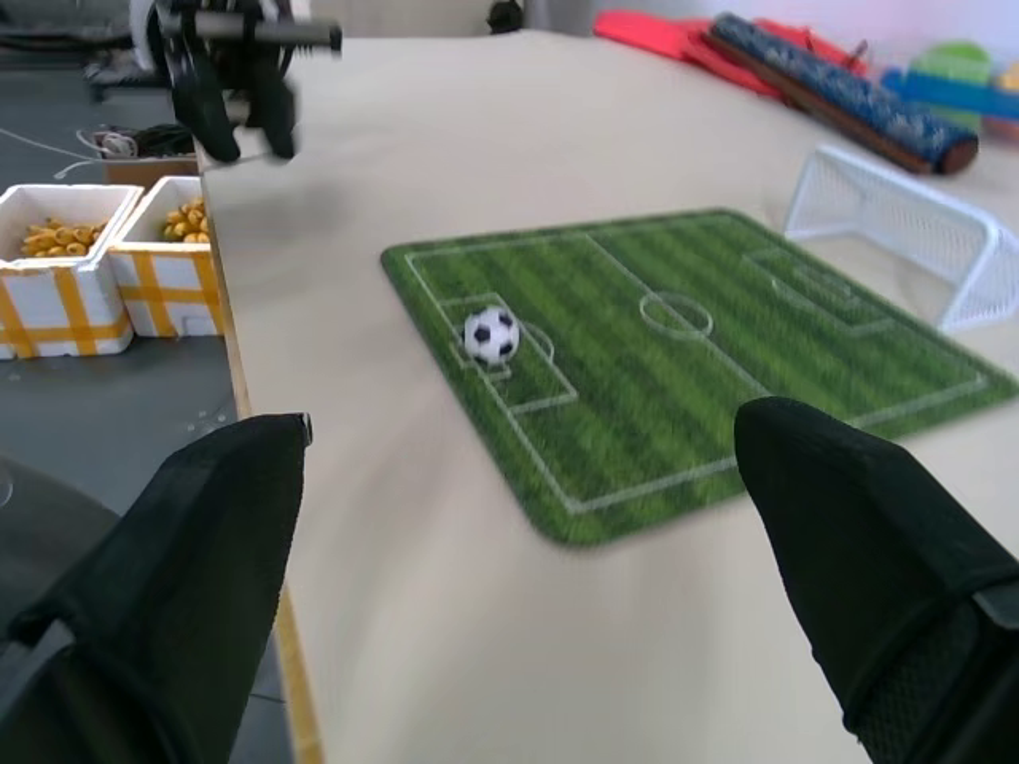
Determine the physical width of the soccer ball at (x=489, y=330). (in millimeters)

Best guess: 22 mm.

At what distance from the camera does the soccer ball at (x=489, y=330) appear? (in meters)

0.239 m or so.

